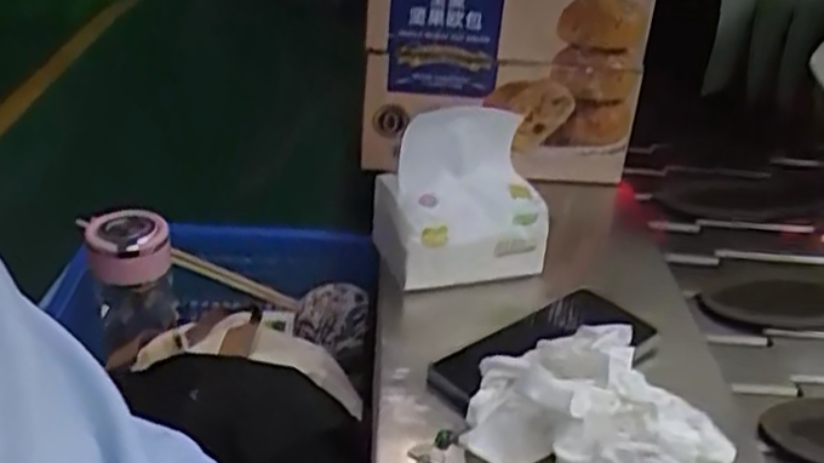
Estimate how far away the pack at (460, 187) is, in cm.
70.4
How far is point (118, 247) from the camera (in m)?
0.675
